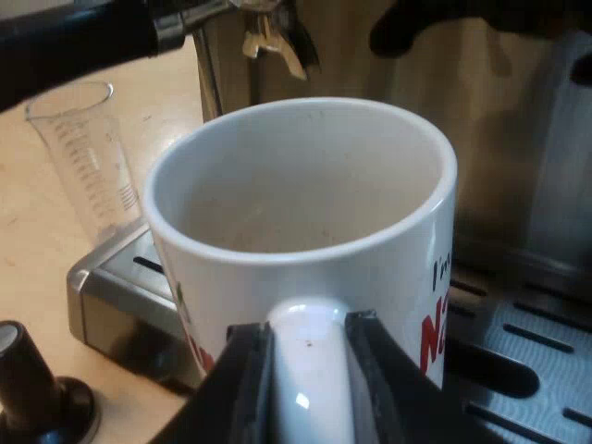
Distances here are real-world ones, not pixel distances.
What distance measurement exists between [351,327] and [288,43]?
16.1cm

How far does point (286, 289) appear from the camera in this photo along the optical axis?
0.124 meters

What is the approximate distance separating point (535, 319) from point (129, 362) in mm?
208

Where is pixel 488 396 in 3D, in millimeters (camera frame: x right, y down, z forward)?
(74, 66, 227)

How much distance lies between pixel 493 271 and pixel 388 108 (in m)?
0.147

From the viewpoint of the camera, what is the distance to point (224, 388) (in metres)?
0.083

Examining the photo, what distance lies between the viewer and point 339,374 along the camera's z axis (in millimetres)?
101

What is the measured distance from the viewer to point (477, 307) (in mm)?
266

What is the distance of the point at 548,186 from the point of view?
0.260m

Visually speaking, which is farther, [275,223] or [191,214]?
[275,223]

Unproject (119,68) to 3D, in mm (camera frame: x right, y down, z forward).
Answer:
(-226, -200, 696)

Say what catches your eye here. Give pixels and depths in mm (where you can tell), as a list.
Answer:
- slotted drip tray (541, 347): 244 mm
- steel espresso machine (527, 148): 255 mm
- measuring glass (79, 157)
- black-knobbed tamper (28, 393): 264 mm

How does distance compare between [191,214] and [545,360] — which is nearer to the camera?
[191,214]

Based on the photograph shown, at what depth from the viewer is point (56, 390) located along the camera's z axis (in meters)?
0.279

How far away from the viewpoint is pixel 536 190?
26.4 cm

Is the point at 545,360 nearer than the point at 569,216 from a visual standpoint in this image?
Yes

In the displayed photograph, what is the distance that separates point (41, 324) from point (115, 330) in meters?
0.090

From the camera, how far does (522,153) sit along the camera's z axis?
0.258 m
